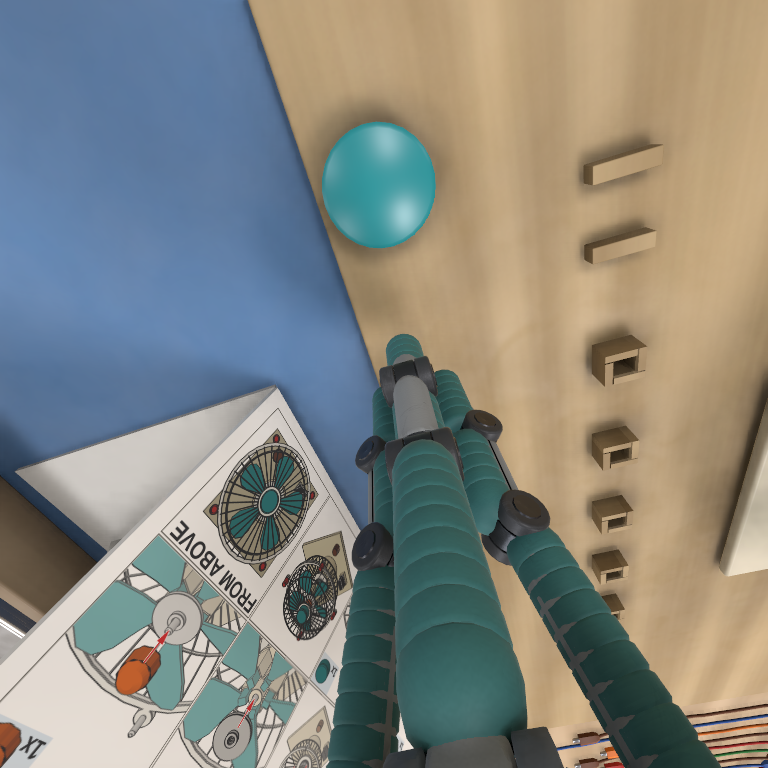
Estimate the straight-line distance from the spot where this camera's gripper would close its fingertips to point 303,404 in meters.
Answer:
0.100

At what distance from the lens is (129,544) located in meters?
0.168

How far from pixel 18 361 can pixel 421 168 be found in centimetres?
24.4

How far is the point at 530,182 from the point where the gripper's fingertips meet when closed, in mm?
109

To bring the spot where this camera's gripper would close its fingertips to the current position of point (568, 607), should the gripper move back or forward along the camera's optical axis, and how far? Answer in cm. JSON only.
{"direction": "back", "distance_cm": 8.1}

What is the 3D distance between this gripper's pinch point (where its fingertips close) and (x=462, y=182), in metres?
0.097

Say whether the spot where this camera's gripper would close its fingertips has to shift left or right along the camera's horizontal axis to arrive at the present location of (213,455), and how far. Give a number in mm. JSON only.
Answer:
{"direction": "left", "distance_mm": 100}

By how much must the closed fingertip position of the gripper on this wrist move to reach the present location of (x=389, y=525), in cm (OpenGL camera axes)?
(-1.2, -4.0, 5.4)

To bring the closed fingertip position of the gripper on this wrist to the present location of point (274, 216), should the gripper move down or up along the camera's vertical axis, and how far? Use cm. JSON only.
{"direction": "up", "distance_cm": 8.4}

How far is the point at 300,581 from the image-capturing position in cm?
25.4

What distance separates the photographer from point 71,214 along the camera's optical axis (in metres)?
0.188

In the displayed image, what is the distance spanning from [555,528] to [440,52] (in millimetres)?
311

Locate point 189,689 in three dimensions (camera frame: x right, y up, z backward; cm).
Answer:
(-9.4, -14.7, -19.1)

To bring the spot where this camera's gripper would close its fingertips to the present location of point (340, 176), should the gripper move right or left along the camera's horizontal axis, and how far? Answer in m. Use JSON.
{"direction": "left", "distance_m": 0.031}

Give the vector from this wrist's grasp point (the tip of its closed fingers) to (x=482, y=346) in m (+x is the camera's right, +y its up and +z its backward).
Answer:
(0.042, 0.024, -0.049)

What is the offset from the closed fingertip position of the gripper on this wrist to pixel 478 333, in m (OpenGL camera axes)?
(0.039, 0.031, -0.044)

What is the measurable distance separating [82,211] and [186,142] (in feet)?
0.203

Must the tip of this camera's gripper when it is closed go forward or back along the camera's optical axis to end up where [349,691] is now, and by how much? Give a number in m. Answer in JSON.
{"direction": "back", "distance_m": 0.081}

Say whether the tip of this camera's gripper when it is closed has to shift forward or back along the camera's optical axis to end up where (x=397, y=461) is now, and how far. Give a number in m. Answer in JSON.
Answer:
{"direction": "back", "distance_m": 0.082}

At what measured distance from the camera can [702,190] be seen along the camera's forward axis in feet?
0.612
